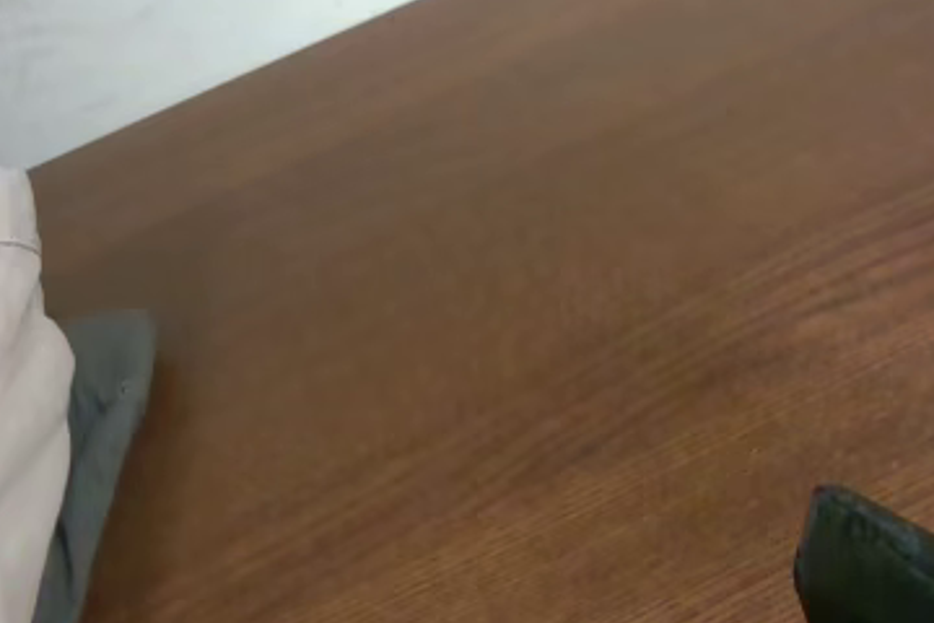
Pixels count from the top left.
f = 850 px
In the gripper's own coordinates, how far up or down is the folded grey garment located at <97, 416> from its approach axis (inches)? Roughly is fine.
6 down

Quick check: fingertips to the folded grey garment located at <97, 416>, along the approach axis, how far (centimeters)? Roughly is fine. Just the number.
20

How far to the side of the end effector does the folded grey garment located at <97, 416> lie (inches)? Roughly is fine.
5 to the left

